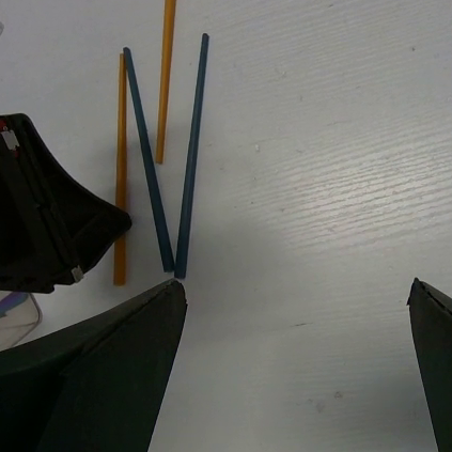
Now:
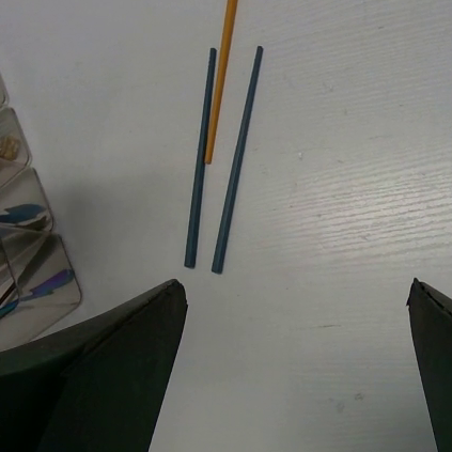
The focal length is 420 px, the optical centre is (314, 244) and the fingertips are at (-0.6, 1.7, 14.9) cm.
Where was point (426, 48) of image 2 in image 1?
[380, 25]
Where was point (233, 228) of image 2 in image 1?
[193, 230]
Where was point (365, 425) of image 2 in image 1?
[347, 424]
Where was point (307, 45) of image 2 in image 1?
[255, 29]
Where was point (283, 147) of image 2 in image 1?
[239, 141]
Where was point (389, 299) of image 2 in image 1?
[361, 292]
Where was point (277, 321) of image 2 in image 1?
[247, 323]
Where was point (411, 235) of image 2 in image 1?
[379, 223]
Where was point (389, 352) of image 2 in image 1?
[365, 346]
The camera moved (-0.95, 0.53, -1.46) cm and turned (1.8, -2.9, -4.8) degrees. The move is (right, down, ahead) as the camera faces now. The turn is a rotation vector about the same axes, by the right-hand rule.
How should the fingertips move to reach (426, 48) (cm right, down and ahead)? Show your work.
In image 1: (380, 25)
Lens distortion: small
Without the rotation = (380, 25) rotated by (-1.8, 2.9, 4.8) degrees = (418, 46)
Shift in x = 418 - 426 = -8 px, too small to triangulate
Depth by eye: about 29.8 cm
Right of the camera: about 8.1 cm
Down from the camera: about -14.0 cm
Offset = (right, down, depth) - fingertips = (8.1, -14.0, 29.8) - (-0.6, 1.7, 14.9) = (8.7, -15.7, 14.9) cm
Is that point where the fingertips would close? no
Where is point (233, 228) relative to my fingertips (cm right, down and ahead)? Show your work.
In image 1: (193, 230)
Lens distortion: small
Without the rotation = (193, 230) rotated by (-1.8, 2.9, 4.8) degrees = (217, 234)
Shift in x = 217 - 233 = -16 px
Pixels from centre = 217 - 314 = -97 px
Depth = (focal length * move right - pixels from centre * move ahead) / shift = (420 * (-0.95) - (-97) * (-1.46)) / (-16) = (-399 - 141.62) / (-16) = -540.62 / (-16) = 33.8 cm
Right of the camera = (x - centre x) * depth / focal length = (233 - 314) * 33.8 / 420 = -6.5 cm
Down from the camera = (y - centre y) * depth / focal length = (228 - 244) * 33.8 / 420 = -1.3 cm
Offset = (right, down, depth) - fingertips = (-6.5, -1.3, 33.8) - (-0.6, 1.7, 14.9) = (-5.9, -3.0, 18.9) cm
Is that point where the fingertips would close? no
